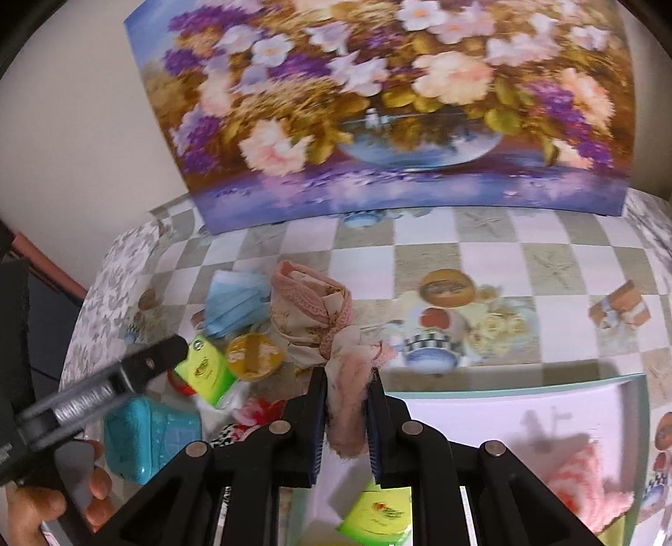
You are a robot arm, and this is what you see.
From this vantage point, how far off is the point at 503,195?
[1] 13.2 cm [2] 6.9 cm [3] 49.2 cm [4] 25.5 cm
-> [4] 25.5 cm
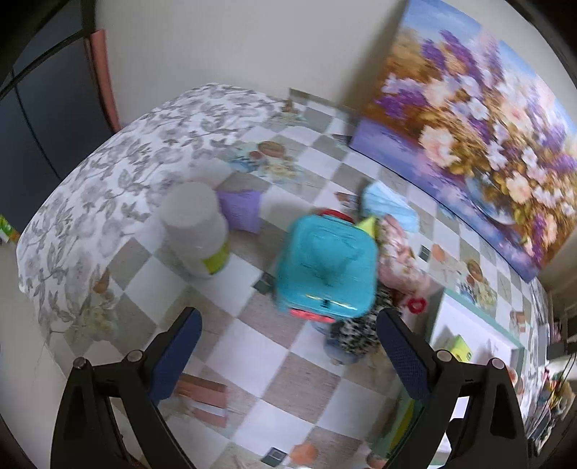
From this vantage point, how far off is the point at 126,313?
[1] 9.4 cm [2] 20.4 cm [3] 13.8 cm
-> [2] 20.4 cm
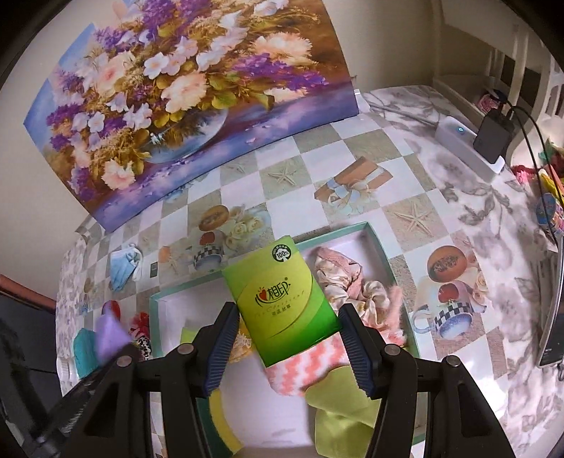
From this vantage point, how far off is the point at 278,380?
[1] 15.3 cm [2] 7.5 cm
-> [1] 15.3 cm
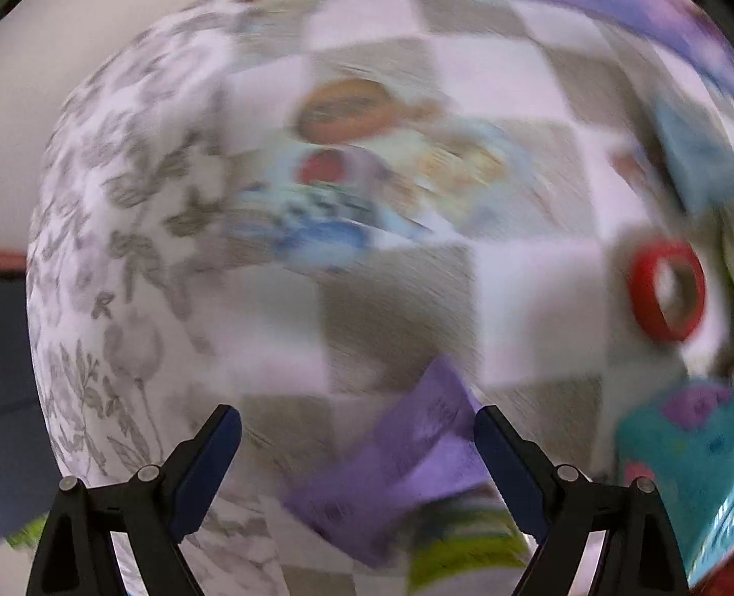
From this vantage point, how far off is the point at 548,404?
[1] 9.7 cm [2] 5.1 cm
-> [1] 9.7 cm
